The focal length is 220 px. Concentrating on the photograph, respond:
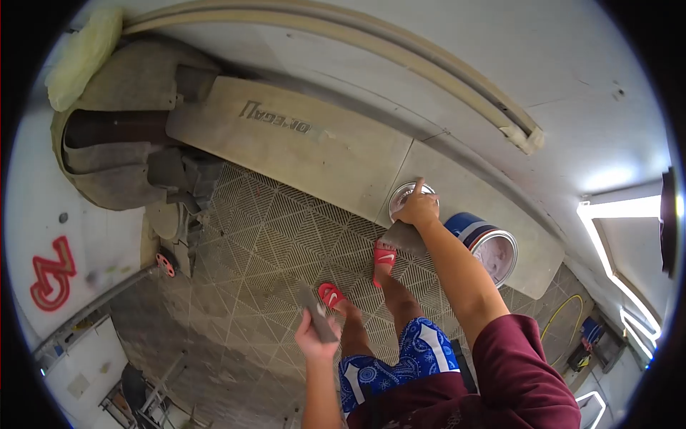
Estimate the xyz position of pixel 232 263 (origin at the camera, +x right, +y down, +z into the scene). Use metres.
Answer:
(-0.686, 0.254, 1.242)

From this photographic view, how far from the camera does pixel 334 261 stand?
3.749 feet

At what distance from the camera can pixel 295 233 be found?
1.140 m

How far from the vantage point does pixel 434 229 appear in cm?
39.2

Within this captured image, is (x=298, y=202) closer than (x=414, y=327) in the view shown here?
No

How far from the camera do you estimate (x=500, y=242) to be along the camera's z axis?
0.490 metres

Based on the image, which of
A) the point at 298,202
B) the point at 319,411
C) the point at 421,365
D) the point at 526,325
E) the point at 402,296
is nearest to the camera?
the point at 526,325

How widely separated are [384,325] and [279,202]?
0.938 metres

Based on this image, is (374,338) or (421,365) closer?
(421,365)

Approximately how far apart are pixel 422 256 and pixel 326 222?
0.686 m

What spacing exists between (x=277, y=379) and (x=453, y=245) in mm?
1967

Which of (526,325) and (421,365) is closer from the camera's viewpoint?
(526,325)

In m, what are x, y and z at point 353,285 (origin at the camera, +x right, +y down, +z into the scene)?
(0.065, 0.344, 1.173)

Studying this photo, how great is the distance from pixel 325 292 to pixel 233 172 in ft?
2.766

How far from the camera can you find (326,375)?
14.90 inches

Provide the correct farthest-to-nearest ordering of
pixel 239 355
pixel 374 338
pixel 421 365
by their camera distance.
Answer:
pixel 239 355
pixel 374 338
pixel 421 365

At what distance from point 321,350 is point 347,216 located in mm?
744

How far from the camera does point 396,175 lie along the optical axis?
59.2cm

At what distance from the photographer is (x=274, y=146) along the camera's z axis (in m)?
0.599

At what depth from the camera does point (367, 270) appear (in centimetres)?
113.7

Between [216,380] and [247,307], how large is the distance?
1642 millimetres

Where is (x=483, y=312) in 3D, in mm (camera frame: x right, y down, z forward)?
(207, 130, 252)

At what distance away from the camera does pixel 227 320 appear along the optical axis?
1407 mm
